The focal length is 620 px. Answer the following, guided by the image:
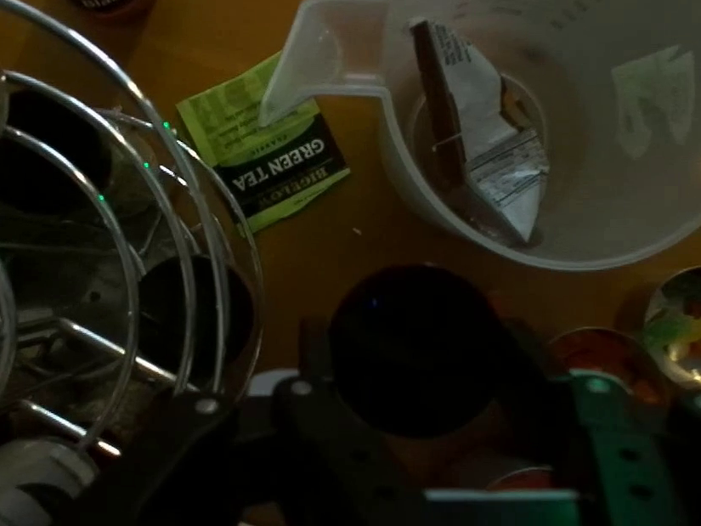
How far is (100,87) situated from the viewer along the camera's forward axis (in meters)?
0.324

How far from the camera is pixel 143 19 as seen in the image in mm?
325

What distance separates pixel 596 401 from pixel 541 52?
0.744 feet

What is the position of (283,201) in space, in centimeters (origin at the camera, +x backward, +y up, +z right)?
(-32.9, 3.2, -3.6)

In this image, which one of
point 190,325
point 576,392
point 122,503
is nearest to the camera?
point 122,503

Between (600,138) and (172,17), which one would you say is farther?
(172,17)

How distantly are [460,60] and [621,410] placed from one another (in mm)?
157

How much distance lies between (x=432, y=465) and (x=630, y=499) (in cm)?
26.3

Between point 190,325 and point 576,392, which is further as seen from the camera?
point 190,325

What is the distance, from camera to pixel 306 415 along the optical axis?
0.370 ft

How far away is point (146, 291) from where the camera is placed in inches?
9.08

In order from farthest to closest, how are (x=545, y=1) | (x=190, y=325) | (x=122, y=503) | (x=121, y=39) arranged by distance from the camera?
(x=121, y=39), (x=545, y=1), (x=190, y=325), (x=122, y=503)

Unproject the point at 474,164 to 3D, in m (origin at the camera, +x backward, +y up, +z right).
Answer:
(-0.260, 0.040, 0.050)

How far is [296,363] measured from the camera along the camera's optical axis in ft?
1.091

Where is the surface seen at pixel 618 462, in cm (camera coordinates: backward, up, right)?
(-9.7, -3.0, 4.0)

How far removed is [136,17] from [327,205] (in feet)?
0.464

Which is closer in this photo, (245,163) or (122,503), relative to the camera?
(122,503)

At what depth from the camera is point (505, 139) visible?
26.1 centimetres

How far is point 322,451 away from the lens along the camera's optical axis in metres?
0.097

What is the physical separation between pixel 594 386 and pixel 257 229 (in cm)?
22.6

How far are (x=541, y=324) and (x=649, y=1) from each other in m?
0.163

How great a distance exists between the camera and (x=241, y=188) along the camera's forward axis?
1.069 ft

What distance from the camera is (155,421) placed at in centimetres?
11.0
